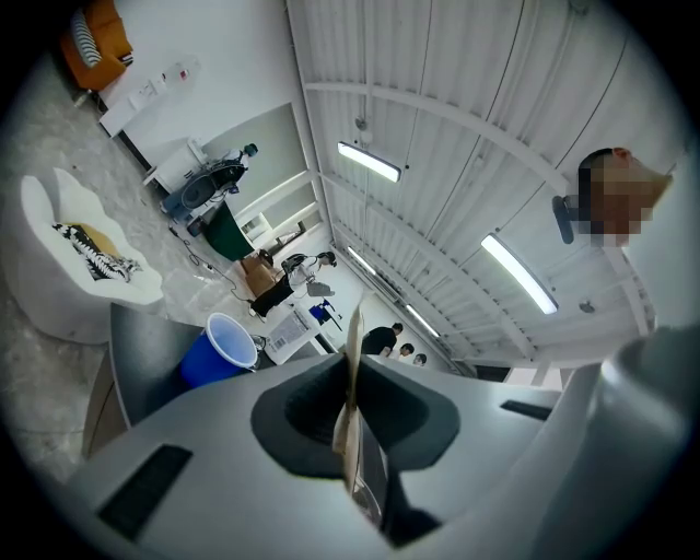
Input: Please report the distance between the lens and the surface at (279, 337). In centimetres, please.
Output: about 35.4 cm
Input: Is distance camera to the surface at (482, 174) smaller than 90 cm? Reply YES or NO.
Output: NO
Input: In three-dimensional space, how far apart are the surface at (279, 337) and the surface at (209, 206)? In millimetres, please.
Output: about 2766 mm
